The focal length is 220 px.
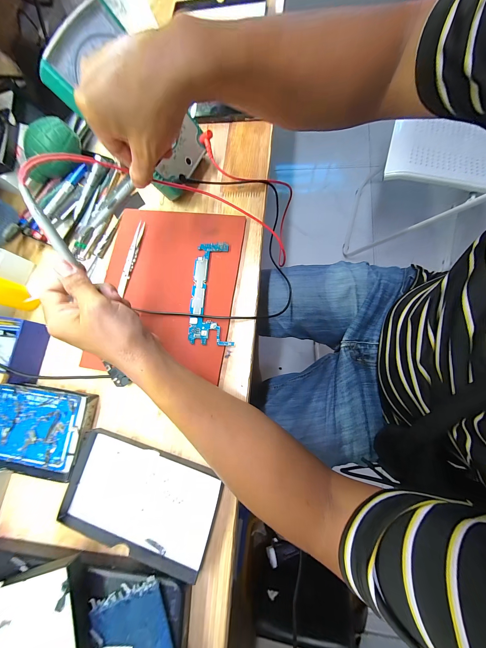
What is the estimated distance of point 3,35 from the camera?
0.494m

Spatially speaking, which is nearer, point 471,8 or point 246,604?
point 471,8

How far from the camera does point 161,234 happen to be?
0.330 meters

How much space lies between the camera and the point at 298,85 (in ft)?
0.693

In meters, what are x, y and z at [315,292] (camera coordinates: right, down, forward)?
(0.138, -0.060, 0.414)

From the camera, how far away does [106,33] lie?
0.817 feet

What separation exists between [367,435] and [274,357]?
2.026 feet

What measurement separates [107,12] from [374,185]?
1235 millimetres

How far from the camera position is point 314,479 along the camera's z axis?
8.26 inches

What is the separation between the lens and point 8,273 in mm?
331

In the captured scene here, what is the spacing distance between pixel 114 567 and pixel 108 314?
27.7 centimetres

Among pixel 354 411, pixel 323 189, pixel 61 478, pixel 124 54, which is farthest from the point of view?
pixel 323 189

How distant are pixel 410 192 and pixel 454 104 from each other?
44.07 inches

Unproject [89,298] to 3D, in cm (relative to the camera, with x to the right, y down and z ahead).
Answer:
(-13.6, -2.3, 19.6)

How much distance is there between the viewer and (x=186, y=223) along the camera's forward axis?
12.94 inches

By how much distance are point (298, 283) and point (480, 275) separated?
0.246m

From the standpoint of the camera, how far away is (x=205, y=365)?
272 mm

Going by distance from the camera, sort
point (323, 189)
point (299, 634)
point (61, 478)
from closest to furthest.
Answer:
point (61, 478) < point (299, 634) < point (323, 189)

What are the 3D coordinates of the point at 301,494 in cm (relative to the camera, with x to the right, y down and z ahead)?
(5.5, 15.6, 19.7)

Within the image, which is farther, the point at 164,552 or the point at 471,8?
the point at 164,552

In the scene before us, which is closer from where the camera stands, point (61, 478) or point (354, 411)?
point (61, 478)

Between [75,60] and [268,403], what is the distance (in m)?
0.556

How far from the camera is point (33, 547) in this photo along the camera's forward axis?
0.841 ft
